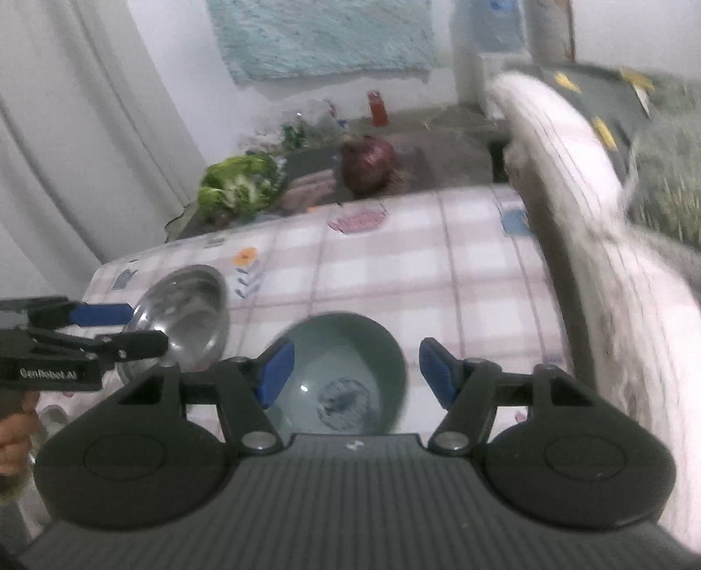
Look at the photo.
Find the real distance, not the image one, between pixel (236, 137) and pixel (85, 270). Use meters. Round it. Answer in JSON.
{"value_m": 1.2}
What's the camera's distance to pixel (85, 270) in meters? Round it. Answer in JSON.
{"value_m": 1.1}
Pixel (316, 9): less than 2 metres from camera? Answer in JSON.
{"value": true}
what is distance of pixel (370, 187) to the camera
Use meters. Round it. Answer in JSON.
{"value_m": 0.5}
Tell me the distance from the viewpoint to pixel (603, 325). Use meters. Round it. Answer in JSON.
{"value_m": 0.2}
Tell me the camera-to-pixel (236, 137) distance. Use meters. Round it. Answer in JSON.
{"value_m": 1.8}
